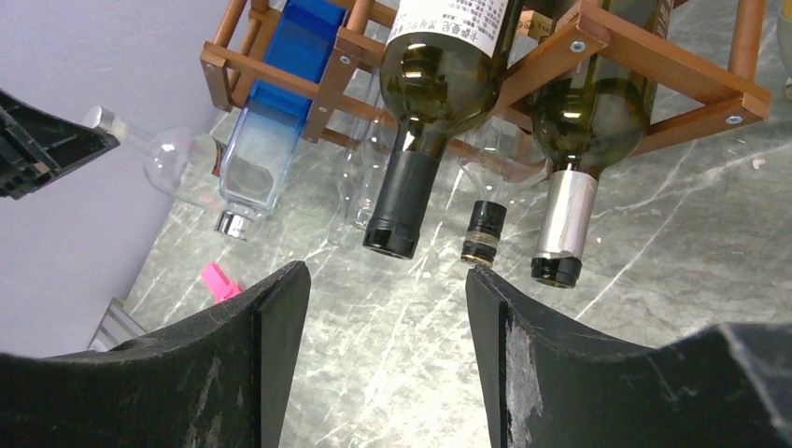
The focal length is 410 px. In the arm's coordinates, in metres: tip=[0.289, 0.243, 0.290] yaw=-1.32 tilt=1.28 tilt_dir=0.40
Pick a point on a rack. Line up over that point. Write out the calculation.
Rack: at (595, 33)
Going straight down, the gripper lands at: (530, 340)
Error right in the image: about 0.088 m
Error up in the image: about 0.123 m
Image right, in the arm's axes = (cos(yaw), sin(yaw)) = (cos(-1.32), sin(-1.32)) = (0.248, -0.969)
Image up, in the arm's axes = (-sin(yaw), cos(yaw)) = (0.969, 0.248)
Move = error right * image right + error up * image up = 0.088 * (0.248, -0.969) + 0.123 * (0.969, 0.248) = (0.141, -0.055) m
New position = tip + move = (0.289, 0.243) + (0.141, -0.055) = (0.430, 0.188) m
Distance to move = sqrt(0.141^2 + (-0.055)^2) = 0.151 m
Lined up already (within 0.02 m)? 0.151 >= 0.02, so no
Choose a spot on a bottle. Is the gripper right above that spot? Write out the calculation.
Bottle: at (592, 106)
Going straight down, the gripper lands at: (530, 340)
Error right in the image: about 0.082 m
Error up in the image: about 0.119 m
Image right, in the arm's axes = (cos(yaw), sin(yaw)) = (cos(-1.32), sin(-1.32)) = (0.248, -0.969)
Image up, in the arm's axes = (-sin(yaw), cos(yaw)) = (0.969, 0.248)
Move = error right * image right + error up * image up = 0.082 * (0.248, -0.969) + 0.119 * (0.969, 0.248) = (0.136, -0.050) m
New position = tip + move = (0.289, 0.243) + (0.136, -0.050) = (0.425, 0.193) m
Distance to move = sqrt(0.136^2 + (-0.050)^2) = 0.145 m
Lined up (within 0.02 m)? 0.145 >= 0.02, so no
